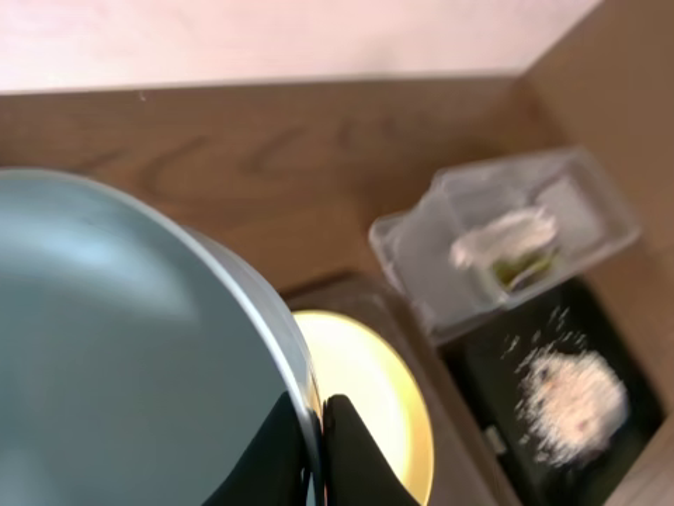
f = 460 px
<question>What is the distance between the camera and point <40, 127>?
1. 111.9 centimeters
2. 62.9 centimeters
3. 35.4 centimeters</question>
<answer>3</answer>
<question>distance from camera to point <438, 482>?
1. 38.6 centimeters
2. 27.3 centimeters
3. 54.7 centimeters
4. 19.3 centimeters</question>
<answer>1</answer>
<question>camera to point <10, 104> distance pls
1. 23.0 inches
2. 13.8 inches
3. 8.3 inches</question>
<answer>2</answer>
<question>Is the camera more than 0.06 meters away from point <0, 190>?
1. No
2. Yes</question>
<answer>2</answer>
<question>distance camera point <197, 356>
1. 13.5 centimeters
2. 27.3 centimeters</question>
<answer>1</answer>
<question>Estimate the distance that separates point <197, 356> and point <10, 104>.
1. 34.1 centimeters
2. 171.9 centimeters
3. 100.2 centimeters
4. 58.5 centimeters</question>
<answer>1</answer>
